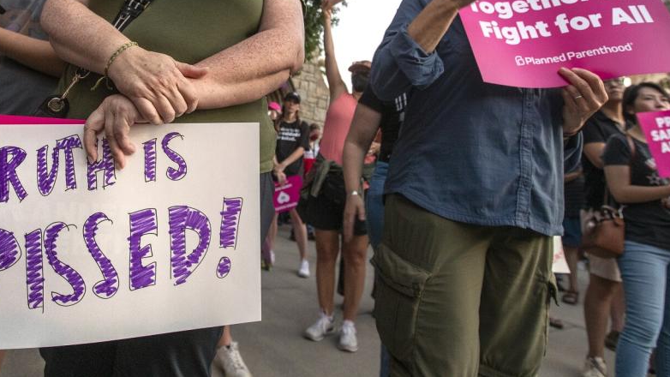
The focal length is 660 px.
Question: I need the width of the blue denim button-up shirt.
Answer: 0.61 metres.

